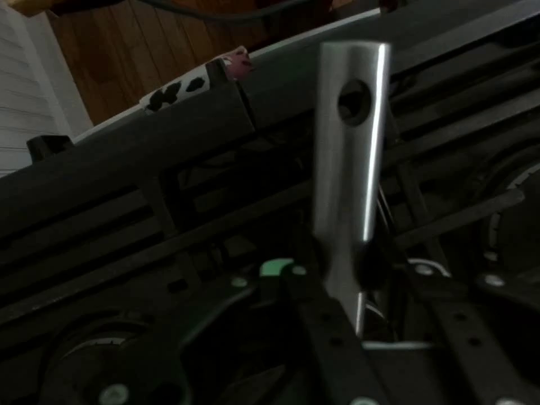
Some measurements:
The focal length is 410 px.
From the lens, pixel (x=103, y=178) is about 25 cm away.
When pixel (x=31, y=25) and pixel (x=433, y=48) are compared by camera distance, the farther is pixel (x=31, y=25).
From the camera's viewpoint, the closer of pixel (x=464, y=213) and pixel (x=227, y=71) is pixel (x=464, y=213).
By my estimate, pixel (x=40, y=346) is 31 cm from the camera.
